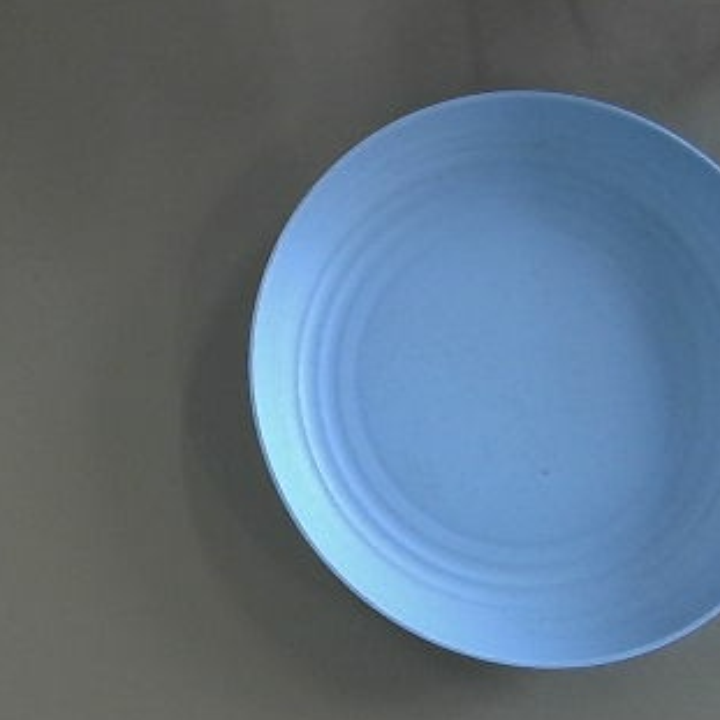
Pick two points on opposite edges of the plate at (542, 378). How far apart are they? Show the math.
True size ≈ 22.6 cm
Opposite edges: (537, 91), (537, 667)
Apparent size = 667 - 91 = 576 px
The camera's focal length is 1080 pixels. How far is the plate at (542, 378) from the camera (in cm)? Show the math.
Depth = focal length × true size / apparent size = 1080 × 22.6 / 576 = 42.4 cm
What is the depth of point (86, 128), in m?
0.44
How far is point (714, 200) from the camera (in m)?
0.43
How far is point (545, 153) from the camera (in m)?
0.44
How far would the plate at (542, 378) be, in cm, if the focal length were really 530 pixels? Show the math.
Depth = focal length × true size / apparent size = 530 × 22.6 / 576 = 20.8 cm
